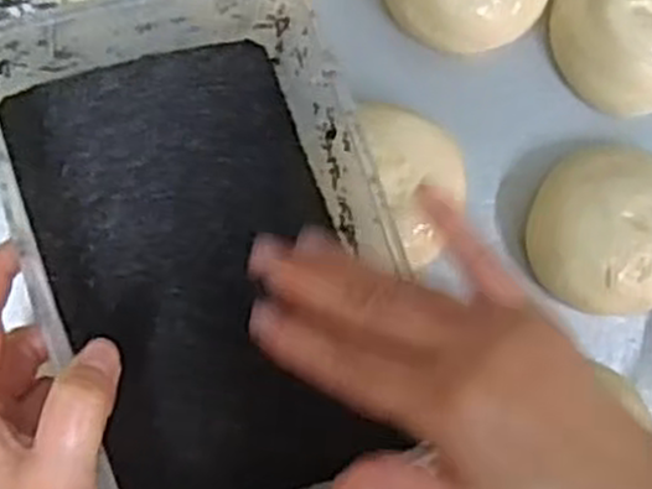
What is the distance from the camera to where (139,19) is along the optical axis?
1.270 ft

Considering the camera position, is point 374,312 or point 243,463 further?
point 243,463

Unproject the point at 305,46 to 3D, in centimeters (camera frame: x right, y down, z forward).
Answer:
(-0.8, -8.1, 40.0)

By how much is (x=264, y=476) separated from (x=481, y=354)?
0.393ft

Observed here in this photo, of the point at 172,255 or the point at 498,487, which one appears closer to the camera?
the point at 498,487

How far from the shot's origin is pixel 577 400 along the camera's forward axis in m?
0.321

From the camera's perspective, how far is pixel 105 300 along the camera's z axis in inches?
15.49

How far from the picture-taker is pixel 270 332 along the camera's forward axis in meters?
0.350

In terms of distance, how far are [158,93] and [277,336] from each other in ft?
0.416

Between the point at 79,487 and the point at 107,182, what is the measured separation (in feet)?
0.431

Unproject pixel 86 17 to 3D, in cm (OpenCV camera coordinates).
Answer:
(-9.2, -8.7, 37.5)

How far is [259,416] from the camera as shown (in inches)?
15.72

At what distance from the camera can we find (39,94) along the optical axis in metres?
0.396

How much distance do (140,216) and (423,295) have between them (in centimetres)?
13.0

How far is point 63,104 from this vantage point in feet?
1.306

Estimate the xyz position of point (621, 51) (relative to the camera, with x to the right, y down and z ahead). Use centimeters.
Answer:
(14.6, -9.6, 48.5)

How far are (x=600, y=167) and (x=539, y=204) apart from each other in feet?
0.113

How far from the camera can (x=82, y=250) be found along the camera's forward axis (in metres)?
0.391

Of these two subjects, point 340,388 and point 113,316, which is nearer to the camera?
point 340,388

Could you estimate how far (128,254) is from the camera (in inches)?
15.69

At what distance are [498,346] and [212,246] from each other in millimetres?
139
